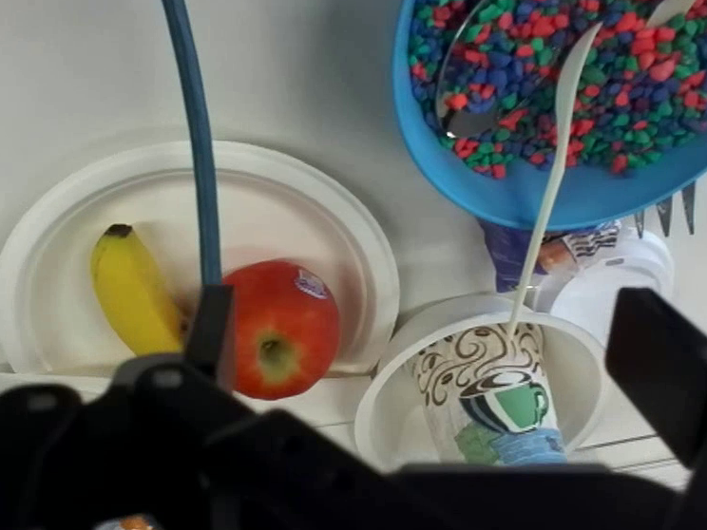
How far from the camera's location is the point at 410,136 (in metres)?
0.30

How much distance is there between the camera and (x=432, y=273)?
42.8cm

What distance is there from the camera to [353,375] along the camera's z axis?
0.43 meters

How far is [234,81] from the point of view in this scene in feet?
1.10

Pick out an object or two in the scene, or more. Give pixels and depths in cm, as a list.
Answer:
- plate (58, 190): 34.0 cm
- apple (281, 332): 34.9 cm
- pale paper cup (486, 379): 40.1 cm

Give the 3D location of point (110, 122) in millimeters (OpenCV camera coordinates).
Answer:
(-121, -71, 336)

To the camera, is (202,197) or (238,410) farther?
(202,197)

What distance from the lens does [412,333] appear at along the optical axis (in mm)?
408

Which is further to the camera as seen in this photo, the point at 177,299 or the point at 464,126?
the point at 177,299

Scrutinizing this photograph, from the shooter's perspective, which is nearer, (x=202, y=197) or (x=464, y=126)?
(x=202, y=197)

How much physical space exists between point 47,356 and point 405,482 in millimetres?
356

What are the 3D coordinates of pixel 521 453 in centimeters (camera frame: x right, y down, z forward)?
(8.5, 9.7, 37.0)

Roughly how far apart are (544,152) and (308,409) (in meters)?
0.20

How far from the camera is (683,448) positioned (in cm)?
13.9

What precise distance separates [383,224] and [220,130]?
10.9cm

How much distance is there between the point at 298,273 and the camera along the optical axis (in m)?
0.37

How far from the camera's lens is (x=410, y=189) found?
390mm

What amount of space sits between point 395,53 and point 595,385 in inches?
10.30
